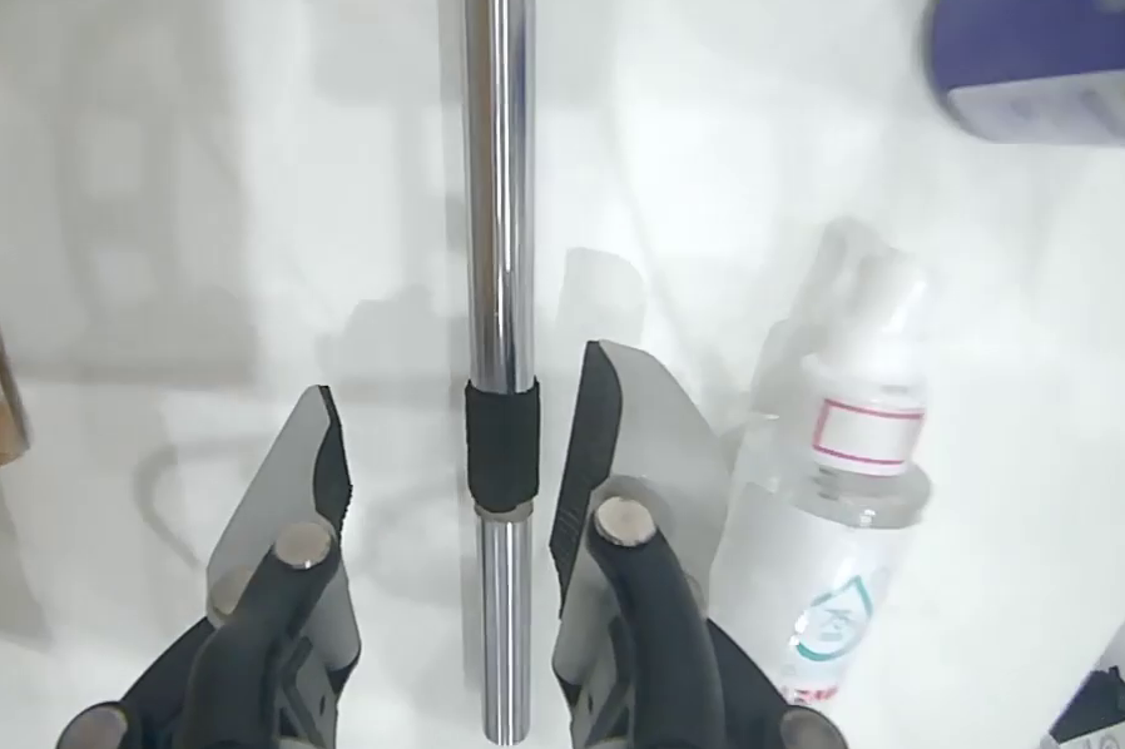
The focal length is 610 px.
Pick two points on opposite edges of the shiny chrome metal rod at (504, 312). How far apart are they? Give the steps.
True size ≈ 1.4 cm
Edge pixels: (470, 313), (532, 312)
Apparent size = √((532 - 470)² + (313 - 312)²) = 62 px
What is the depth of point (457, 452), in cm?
17.8
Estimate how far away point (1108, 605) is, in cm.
16.1
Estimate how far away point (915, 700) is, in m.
0.185
